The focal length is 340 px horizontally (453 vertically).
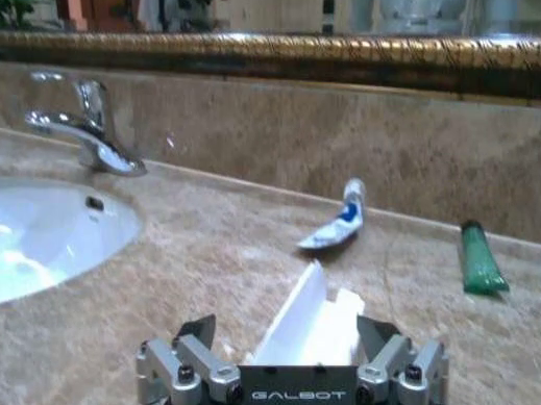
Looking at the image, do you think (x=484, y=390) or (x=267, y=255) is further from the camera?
(x=267, y=255)

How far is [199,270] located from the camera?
345 millimetres

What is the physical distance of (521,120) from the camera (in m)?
0.403

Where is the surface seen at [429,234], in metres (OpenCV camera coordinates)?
(0.203, 0.031, 0.430)

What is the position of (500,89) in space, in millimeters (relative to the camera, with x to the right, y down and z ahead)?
(274, -101, 405)

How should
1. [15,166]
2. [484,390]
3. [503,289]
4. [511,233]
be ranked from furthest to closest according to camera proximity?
[15,166] > [511,233] > [503,289] > [484,390]

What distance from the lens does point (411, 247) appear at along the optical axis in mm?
403

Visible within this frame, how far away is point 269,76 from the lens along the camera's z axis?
53.1cm

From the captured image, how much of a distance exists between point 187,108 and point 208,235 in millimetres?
259

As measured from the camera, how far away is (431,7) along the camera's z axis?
3.636ft

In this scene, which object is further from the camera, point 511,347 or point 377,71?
point 377,71

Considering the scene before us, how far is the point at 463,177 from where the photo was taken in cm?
44.0

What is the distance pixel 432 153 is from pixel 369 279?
191 millimetres

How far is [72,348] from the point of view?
0.822 feet

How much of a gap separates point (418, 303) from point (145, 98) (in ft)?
1.783

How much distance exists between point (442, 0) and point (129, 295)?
46.39 inches

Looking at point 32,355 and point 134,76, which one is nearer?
point 32,355

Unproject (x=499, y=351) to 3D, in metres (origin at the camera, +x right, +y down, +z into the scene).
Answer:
(0.179, 0.087, 0.260)

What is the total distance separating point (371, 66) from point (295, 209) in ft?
0.584

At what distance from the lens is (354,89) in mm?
480

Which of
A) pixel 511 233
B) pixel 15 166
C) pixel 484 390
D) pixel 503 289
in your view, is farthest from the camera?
pixel 15 166

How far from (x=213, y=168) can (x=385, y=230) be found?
1.016ft

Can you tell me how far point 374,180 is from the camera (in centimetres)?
48.9
